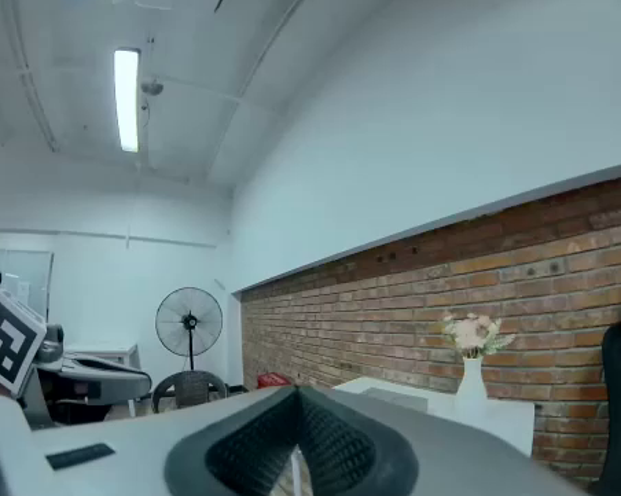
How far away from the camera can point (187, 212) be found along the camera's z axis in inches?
104.87

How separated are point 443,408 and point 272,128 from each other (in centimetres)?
259.7

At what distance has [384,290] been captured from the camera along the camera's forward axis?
0.98 meters

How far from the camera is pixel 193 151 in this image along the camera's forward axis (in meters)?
2.38

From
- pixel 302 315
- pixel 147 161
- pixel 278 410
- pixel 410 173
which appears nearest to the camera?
pixel 278 410

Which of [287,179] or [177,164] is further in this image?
[177,164]

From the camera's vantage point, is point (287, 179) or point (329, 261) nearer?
point (329, 261)

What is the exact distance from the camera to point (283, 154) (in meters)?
1.78

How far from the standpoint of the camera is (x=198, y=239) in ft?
8.68

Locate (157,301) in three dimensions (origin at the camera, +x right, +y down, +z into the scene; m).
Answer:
(-1.894, 0.616, 2.135)

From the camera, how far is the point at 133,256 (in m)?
2.13

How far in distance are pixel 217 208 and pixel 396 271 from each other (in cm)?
275.5

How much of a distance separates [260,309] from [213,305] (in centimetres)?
51.2

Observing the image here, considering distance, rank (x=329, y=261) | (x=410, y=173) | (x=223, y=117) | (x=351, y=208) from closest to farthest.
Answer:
(x=410, y=173)
(x=351, y=208)
(x=329, y=261)
(x=223, y=117)

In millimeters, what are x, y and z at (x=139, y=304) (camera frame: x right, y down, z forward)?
(-2078, 627, 2005)

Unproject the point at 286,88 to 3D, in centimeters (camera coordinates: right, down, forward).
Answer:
(-21.0, -150.4, 173.3)

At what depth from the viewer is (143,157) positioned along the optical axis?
7.332 feet

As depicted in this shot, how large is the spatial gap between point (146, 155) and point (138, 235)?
1065 millimetres

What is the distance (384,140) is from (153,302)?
2.81 meters

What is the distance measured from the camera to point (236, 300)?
2.66 meters

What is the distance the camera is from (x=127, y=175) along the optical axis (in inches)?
91.14

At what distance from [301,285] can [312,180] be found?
2.484 ft
